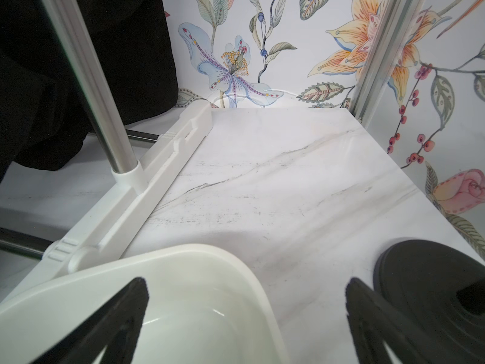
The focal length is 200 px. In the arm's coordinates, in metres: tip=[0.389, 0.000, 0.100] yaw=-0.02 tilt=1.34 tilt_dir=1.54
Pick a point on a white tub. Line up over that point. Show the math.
White tub: at (181, 252)
Going straight down, the gripper lands at: (243, 339)
Error right in the picture ≈ -0.043 m
Error up in the picture ≈ 0.032 m
Picture right, in the arm's axes = (cos(yaw), sin(yaw)) = (cos(-0.02), sin(-0.02)) = (1.000, -0.020)
Picture up, in the arm's axes = (-sin(yaw), cos(yaw)) = (0.020, 1.000)
Move = error right · picture right + error up · picture up = -0.043 · (1.000, -0.020) + 0.032 · (0.020, 1.000) = (-0.042, 0.033) m
New position = tip + move = (0.389, 0.000) + (-0.042, 0.033) = (0.347, 0.033) m
Length of the move = √((-0.042)² + 0.033²) = 0.053 m
Lined up before the move (within 0.02 m)? 0.053 ≥ 0.02, so no
